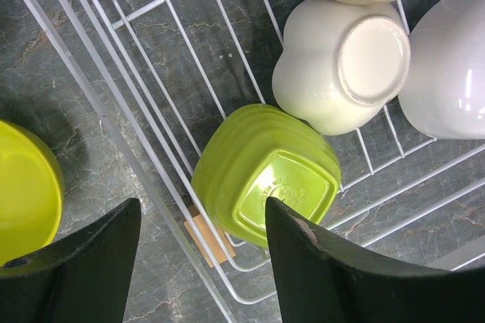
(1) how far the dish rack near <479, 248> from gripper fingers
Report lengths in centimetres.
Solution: 34.2 centimeters.
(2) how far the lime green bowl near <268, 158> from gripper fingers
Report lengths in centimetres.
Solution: 5.5 centimeters.
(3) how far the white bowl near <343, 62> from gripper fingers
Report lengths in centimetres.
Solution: 12.0 centimeters.
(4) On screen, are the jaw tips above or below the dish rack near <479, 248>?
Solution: Above.
